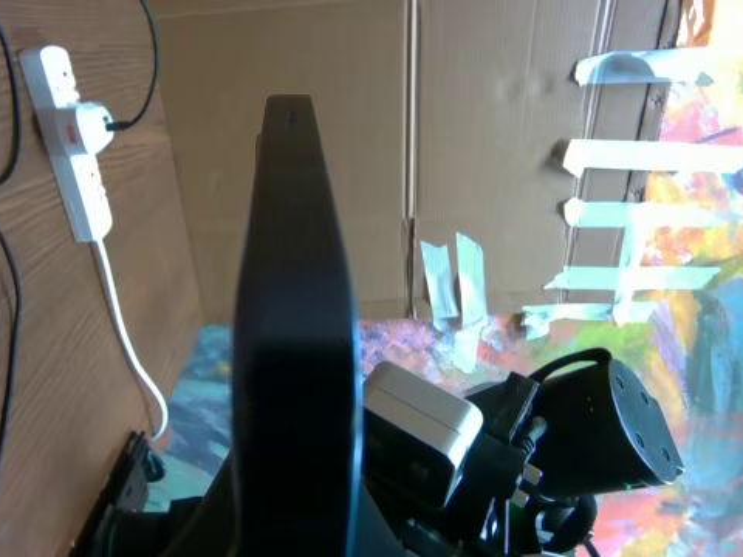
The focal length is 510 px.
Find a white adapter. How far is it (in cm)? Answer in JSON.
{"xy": [71, 118], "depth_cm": 50.2}
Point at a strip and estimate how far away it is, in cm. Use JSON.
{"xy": [592, 153], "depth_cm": 89.1}
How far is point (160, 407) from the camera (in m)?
0.795
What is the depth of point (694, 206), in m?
0.935
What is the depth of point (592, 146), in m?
0.886
